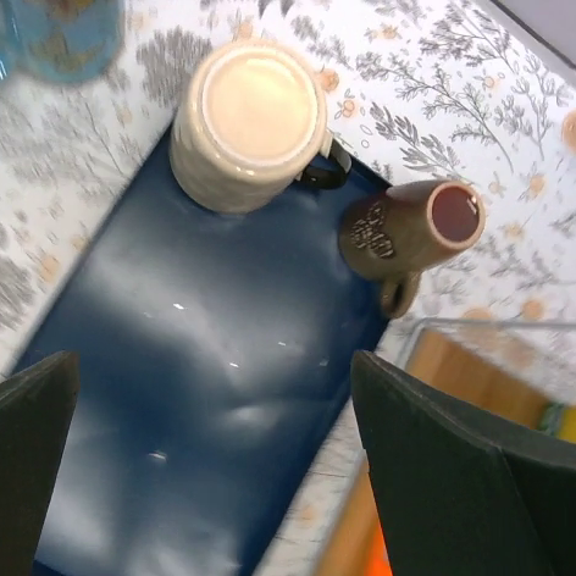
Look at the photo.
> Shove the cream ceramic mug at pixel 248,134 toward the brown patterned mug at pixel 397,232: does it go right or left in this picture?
Right.
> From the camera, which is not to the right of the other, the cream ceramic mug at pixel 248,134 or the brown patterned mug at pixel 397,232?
The cream ceramic mug.
